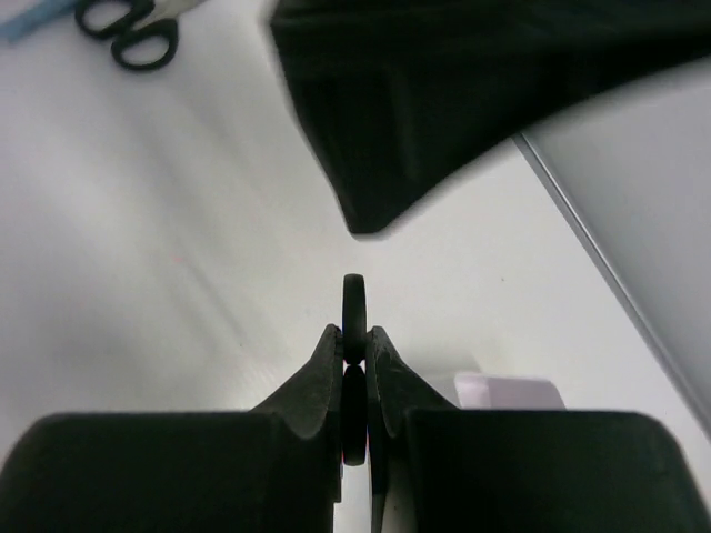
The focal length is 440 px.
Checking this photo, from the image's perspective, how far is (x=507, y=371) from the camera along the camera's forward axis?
0.39m

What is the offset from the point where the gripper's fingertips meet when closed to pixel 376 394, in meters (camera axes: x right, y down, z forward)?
(0.005, 0.002, -0.061)

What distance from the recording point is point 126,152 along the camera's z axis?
0.29 metres

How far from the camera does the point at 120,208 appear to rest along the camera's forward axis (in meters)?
0.28

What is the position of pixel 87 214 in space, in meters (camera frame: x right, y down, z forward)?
(-0.171, -0.034, 0.270)

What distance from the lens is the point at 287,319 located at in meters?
0.31

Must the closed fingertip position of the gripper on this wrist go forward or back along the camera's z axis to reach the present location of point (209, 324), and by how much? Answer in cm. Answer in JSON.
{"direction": "forward", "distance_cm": 13.8}

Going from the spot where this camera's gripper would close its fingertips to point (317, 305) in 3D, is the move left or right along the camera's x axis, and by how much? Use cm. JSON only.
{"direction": "left", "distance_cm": 3.0}

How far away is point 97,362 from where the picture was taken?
0.25m

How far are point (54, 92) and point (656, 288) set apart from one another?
2.008 ft

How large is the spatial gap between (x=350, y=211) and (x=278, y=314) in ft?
0.62

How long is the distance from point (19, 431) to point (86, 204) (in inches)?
5.26

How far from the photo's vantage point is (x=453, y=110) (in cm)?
9.9

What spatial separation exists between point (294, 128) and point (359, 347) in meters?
0.28

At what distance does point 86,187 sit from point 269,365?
0.538 feet

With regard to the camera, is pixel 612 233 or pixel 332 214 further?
pixel 612 233

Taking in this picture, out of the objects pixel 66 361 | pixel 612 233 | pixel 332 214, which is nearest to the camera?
pixel 66 361

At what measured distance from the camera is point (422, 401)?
8.4cm

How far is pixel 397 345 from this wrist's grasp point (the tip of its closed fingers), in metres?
0.20

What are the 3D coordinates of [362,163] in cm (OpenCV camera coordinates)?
(0.0, -2.8, 11.5)

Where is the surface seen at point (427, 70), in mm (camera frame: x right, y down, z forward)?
(14, -41, 89)

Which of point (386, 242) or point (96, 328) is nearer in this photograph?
point (96, 328)

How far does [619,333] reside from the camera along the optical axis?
1.550ft

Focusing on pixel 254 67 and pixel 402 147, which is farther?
pixel 254 67

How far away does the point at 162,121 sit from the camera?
306mm

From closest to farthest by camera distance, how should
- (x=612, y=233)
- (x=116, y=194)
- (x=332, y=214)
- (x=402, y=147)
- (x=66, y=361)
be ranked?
(x=402, y=147)
(x=66, y=361)
(x=116, y=194)
(x=332, y=214)
(x=612, y=233)
